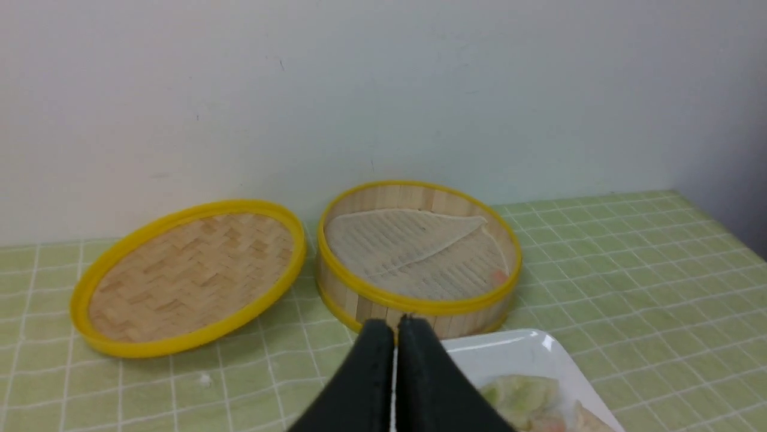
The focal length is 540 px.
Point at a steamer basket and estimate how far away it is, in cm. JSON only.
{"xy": [358, 300], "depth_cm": 59.8}
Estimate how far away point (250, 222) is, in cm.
69.2
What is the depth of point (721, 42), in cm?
84.6
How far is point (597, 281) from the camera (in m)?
0.767
